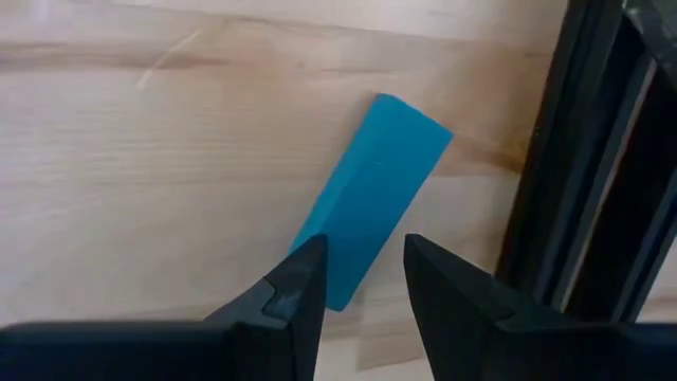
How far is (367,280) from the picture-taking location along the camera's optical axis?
13.4cm

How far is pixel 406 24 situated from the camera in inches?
3.98

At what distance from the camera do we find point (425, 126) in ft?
0.33

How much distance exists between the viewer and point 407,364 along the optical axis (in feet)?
0.52

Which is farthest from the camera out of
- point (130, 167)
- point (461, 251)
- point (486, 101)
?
point (461, 251)

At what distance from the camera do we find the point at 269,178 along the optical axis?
108 mm

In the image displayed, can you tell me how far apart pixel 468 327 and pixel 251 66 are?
0.276 ft

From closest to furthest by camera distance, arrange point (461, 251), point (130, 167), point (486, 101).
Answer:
point (130, 167), point (486, 101), point (461, 251)

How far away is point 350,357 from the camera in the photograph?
148 mm

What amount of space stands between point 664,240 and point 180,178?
187mm

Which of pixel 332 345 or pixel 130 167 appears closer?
pixel 130 167

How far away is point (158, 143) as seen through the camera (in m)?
0.10

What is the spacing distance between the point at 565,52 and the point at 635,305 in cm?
12.0

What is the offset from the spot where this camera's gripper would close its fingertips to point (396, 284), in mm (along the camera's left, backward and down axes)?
(-13, -29, 20)

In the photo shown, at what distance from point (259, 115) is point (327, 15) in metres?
0.03

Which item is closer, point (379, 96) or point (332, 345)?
point (379, 96)

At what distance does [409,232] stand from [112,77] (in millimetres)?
105

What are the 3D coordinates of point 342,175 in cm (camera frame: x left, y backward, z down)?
(-0.2, -10.8, -0.4)

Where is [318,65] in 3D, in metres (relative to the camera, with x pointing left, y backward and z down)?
(0.005, -0.099, -0.036)

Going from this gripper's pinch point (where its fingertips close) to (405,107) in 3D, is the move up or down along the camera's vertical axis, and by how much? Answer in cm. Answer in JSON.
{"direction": "up", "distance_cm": 4.3}

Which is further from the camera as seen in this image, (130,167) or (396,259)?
(396,259)

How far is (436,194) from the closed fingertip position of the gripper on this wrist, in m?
0.04

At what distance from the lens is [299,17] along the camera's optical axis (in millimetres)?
93

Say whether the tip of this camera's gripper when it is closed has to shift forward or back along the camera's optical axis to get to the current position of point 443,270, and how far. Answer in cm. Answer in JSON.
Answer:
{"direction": "back", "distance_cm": 2.7}

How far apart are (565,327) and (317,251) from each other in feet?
0.18

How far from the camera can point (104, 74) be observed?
86mm

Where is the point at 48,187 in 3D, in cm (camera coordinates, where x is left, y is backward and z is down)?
(7.8, -9.2, 0.0)
